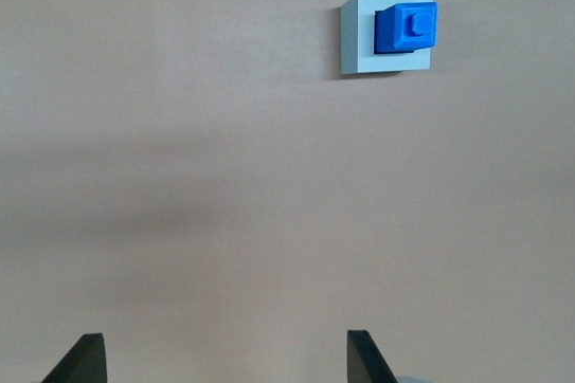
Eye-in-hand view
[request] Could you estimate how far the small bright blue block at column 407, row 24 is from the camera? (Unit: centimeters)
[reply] Somewhere near 43.8 centimeters.
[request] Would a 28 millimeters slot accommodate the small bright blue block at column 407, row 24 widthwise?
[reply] No
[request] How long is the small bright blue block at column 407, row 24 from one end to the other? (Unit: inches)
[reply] I'd guess 2.8 inches.
